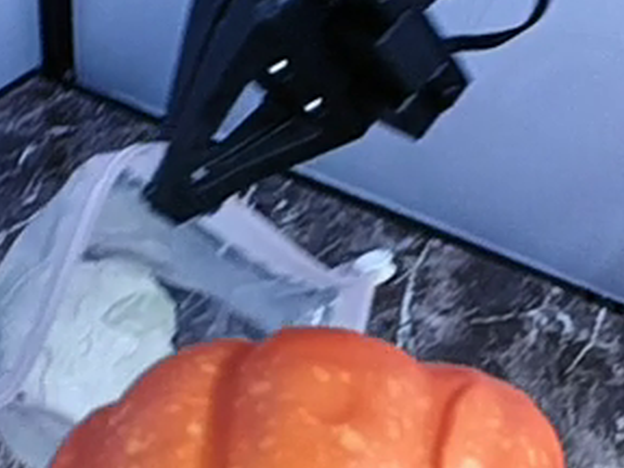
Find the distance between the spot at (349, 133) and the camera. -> 26.0 centimetres
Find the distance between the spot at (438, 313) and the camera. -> 60.0 centimetres
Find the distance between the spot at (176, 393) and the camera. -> 8.2 centimetres
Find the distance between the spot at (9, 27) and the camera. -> 75.4 centimetres
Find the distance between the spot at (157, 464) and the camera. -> 7.5 centimetres
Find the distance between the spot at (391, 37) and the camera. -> 21.8 centimetres
